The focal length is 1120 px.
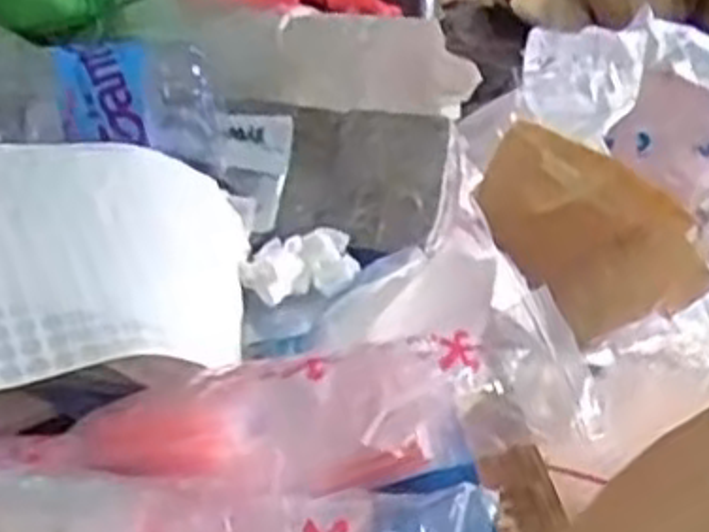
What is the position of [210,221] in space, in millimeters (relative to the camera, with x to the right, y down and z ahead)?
(-86, -26, 682)

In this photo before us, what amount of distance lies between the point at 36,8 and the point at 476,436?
0.501 meters

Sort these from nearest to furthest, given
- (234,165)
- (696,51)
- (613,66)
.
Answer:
(234,165), (613,66), (696,51)

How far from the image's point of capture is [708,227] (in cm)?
152.8

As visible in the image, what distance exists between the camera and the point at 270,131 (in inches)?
28.16

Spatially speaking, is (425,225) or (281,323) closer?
(281,323)

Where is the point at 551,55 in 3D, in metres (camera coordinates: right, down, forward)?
(0.268, -0.285, 1.540)

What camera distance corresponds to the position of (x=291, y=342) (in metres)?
0.602

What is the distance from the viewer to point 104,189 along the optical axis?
0.655 metres

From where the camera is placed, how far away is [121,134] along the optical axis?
2.184 feet

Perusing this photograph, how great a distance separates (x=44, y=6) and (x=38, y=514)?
0.489 meters

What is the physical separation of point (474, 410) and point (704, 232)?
1080 millimetres

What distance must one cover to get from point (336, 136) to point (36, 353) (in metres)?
0.271

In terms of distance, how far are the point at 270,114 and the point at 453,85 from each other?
21.6 cm

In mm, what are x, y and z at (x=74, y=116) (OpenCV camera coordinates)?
(-167, -89, 692)

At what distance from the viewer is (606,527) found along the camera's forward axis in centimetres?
34.5

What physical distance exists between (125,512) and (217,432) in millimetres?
67

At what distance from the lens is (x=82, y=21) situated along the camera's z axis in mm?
879

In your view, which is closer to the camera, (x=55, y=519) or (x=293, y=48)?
(x=55, y=519)

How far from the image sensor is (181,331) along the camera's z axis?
2.282 ft

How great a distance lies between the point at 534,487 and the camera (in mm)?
549

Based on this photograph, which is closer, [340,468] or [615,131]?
[340,468]

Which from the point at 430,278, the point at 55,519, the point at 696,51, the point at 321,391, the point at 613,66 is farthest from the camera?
the point at 696,51
